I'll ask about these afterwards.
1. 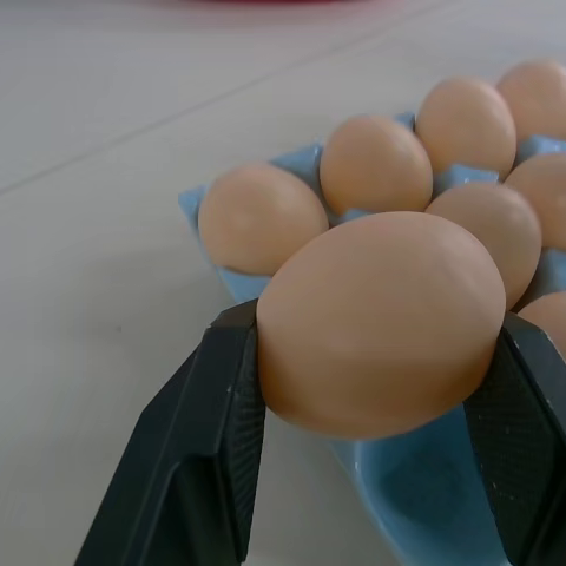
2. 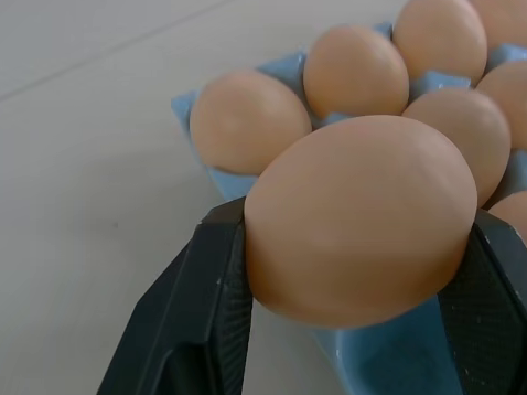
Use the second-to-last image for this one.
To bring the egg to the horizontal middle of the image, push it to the left.
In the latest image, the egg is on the right.
